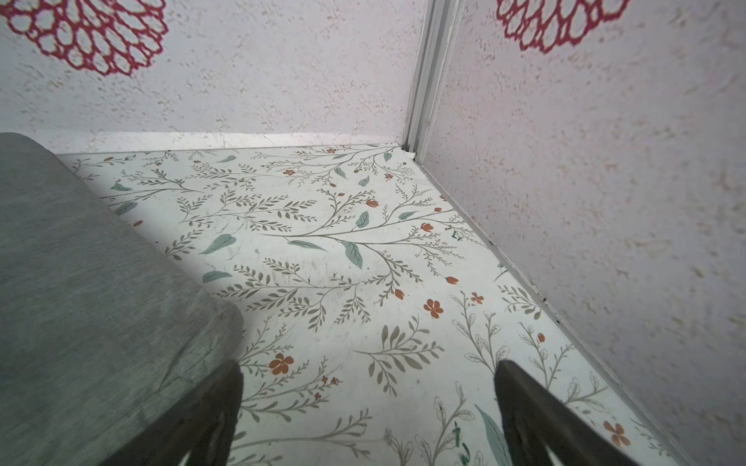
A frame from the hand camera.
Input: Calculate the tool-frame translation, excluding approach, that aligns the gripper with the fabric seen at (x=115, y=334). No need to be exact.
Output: Move the gripper 0.14 meters left and 0.03 meters down.
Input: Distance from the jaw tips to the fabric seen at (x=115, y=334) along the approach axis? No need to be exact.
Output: 0.04 meters along the approach axis.
